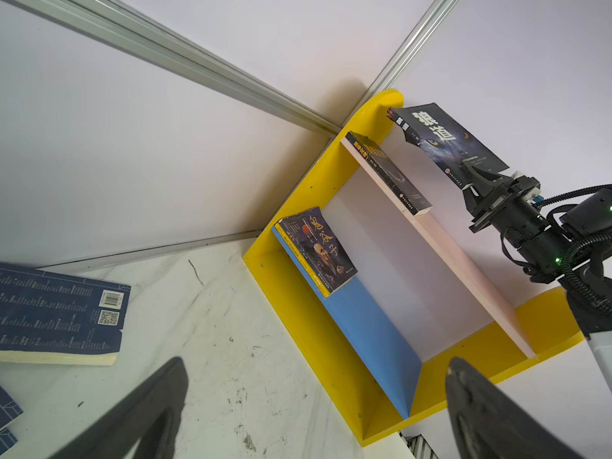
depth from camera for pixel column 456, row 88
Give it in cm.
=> 57.8 centimetres
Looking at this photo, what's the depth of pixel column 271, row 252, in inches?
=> 31.7 inches
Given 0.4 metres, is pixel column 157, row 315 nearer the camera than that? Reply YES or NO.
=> NO
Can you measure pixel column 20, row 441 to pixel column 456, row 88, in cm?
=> 90.2 centimetres
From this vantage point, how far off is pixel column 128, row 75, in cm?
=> 31.7 centimetres
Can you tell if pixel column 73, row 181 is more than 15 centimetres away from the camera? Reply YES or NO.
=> YES
